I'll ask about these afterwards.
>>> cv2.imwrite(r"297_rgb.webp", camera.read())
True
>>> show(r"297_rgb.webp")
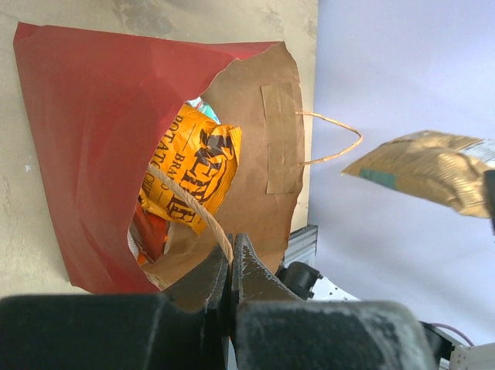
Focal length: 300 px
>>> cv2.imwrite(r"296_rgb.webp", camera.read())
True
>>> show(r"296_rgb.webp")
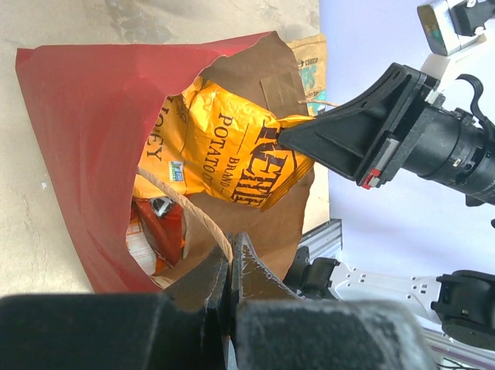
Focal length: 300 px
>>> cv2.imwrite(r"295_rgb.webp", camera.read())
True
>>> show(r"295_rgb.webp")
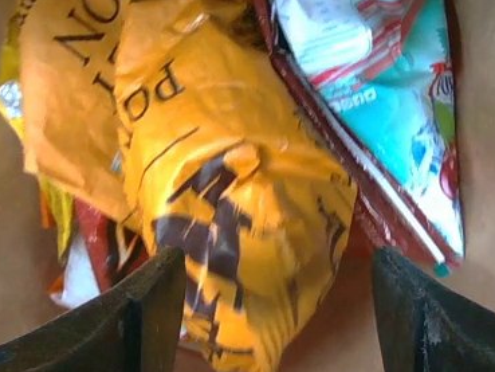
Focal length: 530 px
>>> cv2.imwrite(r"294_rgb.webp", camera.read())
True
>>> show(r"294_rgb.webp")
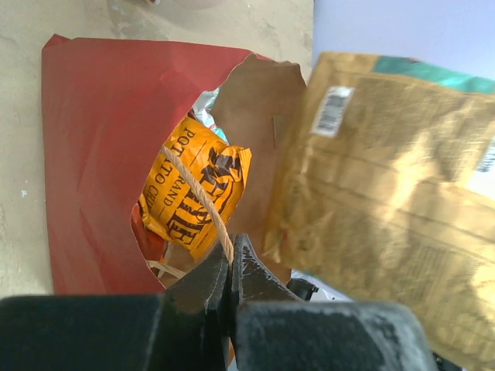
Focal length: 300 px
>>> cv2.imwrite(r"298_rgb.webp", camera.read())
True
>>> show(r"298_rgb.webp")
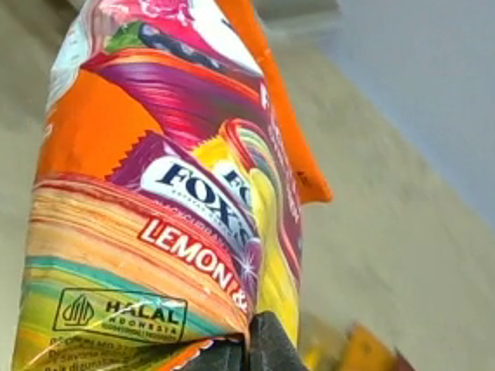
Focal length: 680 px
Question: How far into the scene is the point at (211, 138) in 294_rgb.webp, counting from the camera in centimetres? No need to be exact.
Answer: About 35 centimeters.

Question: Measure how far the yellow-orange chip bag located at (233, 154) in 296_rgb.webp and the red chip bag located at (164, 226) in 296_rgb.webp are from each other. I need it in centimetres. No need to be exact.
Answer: Just about 15 centimeters.

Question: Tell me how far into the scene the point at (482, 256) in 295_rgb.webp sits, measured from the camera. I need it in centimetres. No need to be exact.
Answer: Close to 17 centimeters.

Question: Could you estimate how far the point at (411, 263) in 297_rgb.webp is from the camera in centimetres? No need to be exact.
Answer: About 79 centimeters.

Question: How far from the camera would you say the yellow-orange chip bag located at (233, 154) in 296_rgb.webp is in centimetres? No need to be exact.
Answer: Somewhere near 29 centimeters.

